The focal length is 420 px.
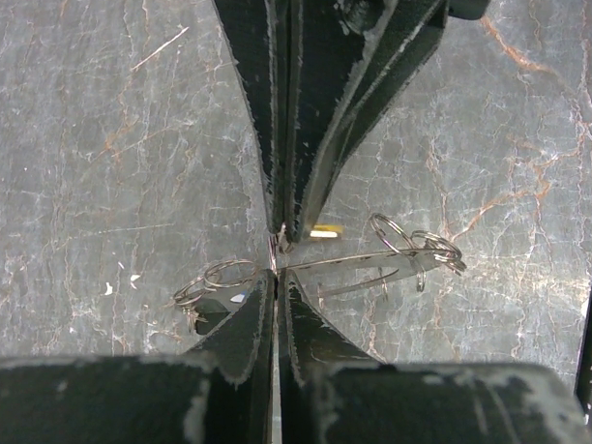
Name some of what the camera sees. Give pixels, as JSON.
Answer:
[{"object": "keyring", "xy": [431, 250]}, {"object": "yellow key", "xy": [325, 230]}]

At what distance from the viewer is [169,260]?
0.343 m

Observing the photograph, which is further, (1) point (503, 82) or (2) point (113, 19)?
(2) point (113, 19)

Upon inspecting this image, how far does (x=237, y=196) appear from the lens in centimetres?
34.6

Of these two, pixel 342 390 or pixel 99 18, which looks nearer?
pixel 342 390

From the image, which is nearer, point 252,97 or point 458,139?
point 252,97

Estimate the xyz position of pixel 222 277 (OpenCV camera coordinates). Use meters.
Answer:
(-0.059, 0.044, 0.332)

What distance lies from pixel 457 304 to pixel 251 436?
272mm

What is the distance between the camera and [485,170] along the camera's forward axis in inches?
12.52

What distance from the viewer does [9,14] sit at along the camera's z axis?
0.443 metres

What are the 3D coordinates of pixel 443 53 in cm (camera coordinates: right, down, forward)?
(12.0, -13.8, 34.6)

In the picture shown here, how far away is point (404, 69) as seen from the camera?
0.128m

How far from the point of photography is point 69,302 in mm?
349

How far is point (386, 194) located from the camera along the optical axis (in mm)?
326

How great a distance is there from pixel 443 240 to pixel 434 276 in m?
0.027

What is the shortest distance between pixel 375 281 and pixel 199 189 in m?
0.164

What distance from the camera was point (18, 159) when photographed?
0.395 meters

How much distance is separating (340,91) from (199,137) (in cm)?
29.7
